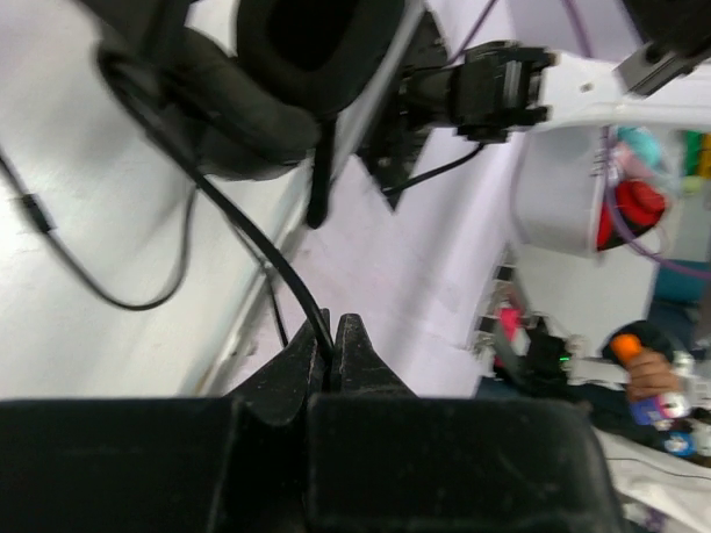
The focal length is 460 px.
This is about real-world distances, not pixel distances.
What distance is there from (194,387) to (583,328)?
208.9 cm

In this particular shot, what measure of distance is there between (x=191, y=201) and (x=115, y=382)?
5.12 inches

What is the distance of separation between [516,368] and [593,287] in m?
1.368

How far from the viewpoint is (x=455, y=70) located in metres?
0.446

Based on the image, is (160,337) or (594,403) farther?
(594,403)

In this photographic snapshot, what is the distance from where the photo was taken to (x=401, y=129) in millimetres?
493

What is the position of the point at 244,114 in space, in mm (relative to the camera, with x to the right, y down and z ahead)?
(-41, -56, 168)

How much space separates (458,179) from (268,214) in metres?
0.367

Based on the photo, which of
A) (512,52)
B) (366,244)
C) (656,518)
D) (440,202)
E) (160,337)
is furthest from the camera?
(656,518)

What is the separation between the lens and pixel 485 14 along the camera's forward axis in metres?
0.612

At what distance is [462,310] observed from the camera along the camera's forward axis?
0.763 meters

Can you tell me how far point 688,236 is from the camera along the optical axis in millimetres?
2361

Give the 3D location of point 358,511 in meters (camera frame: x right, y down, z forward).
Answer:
(0.000, 0.016, 0.029)

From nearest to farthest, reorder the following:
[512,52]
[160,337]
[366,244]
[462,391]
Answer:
[160,337] → [512,52] → [366,244] → [462,391]

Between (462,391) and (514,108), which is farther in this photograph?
(462,391)

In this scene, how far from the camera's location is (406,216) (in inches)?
21.99

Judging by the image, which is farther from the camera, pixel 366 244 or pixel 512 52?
pixel 366 244

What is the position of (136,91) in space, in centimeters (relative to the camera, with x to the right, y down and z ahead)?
(-7.1, -5.7, 14.6)

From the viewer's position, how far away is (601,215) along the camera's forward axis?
2.563 ft

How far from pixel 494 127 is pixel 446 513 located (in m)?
0.437

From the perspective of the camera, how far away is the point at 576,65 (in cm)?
38.5

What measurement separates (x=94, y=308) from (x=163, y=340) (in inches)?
2.17

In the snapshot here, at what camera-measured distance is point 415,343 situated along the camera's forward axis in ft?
2.092
